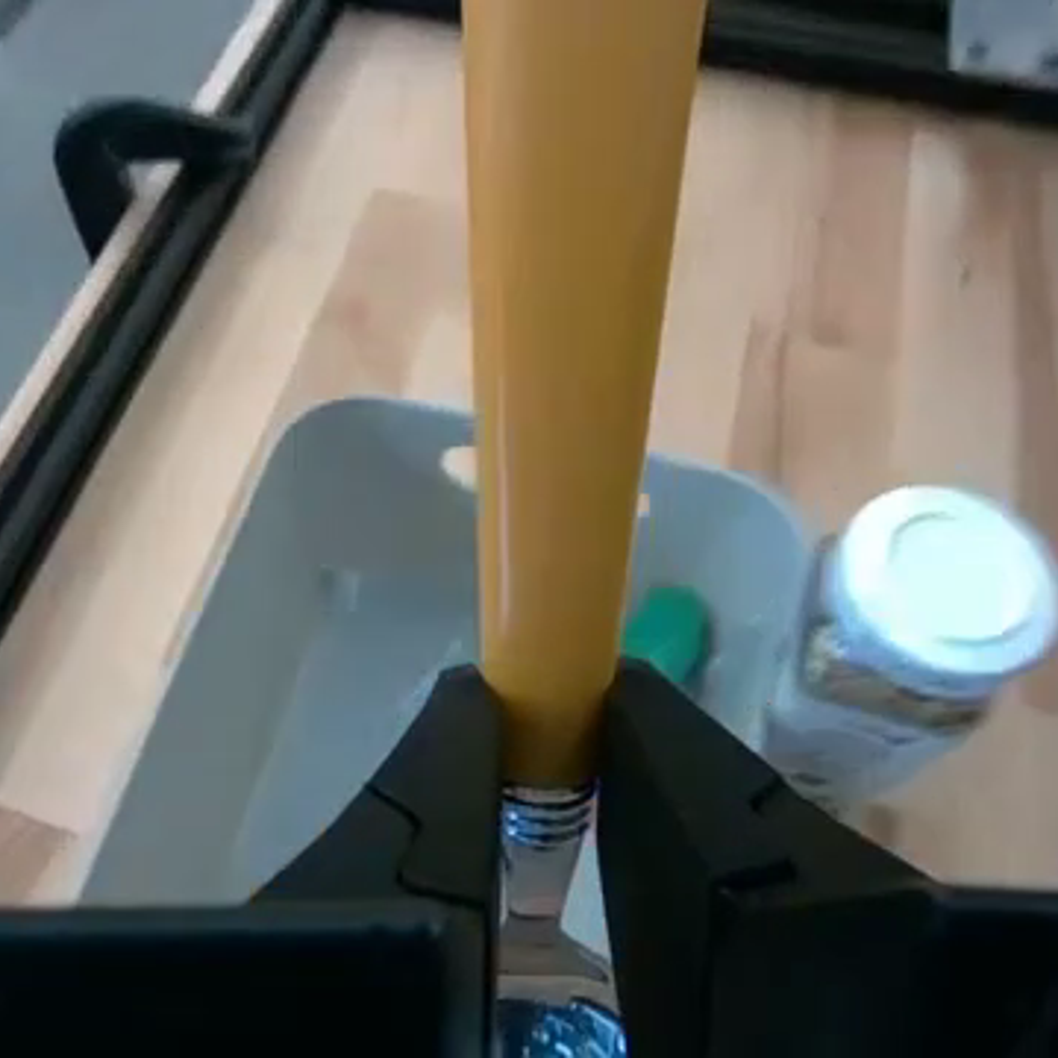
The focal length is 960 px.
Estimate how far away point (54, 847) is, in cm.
27.4
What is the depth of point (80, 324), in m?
0.349
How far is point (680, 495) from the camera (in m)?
0.263
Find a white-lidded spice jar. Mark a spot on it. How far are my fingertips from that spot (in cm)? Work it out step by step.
Where the fingertips would meet: at (534, 704), depth ≈ 11.0 cm
White-lidded spice jar: at (938, 583), depth ≈ 19.5 cm
Ahead = object depth - fingertip depth = 19.5 - 11.0 = 8.5 cm
Right of the fingertips ≈ 9.1 cm
Down from the fingertips ≈ -1.0 cm
Distance = √(ahead² + right² + down²) = √(8.5² + 9.1² + (-1.0)²) = 12.5 cm
